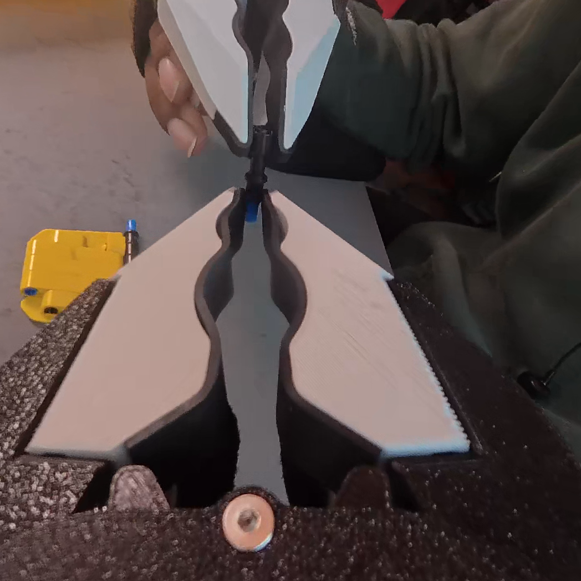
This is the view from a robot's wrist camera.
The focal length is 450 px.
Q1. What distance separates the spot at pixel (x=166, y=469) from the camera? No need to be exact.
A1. 7 centimeters

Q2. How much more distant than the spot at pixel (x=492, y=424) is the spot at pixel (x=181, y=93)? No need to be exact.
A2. 9 centimeters

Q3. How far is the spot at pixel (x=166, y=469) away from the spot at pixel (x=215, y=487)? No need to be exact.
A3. 11 centimeters

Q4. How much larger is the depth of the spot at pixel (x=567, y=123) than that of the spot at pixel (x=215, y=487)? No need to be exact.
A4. 12 centimeters

